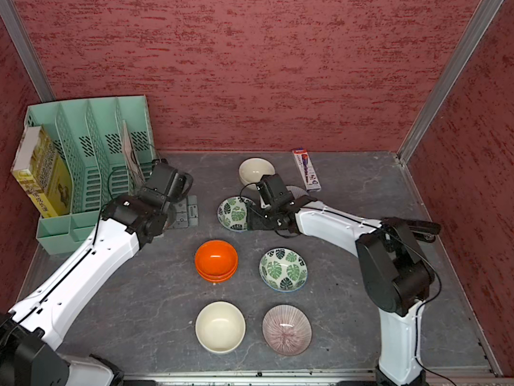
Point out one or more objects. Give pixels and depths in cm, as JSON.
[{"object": "small orange bowl", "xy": [215, 260], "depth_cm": 92.4}, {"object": "black stapler", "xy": [420, 229], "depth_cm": 99.8}, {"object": "grey booklet in organizer", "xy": [134, 166], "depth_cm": 105.2}, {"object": "large cream bowl", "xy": [220, 327], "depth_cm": 83.9}, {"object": "large pink striped bowl", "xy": [287, 328], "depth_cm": 83.9}, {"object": "yellow book", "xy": [38, 166], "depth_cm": 86.9}]
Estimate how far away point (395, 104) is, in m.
1.11
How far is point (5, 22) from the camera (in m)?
0.88
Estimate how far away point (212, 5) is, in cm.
86.8
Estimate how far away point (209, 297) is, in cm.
90.6
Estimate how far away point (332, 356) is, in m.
0.82
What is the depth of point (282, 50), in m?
0.97
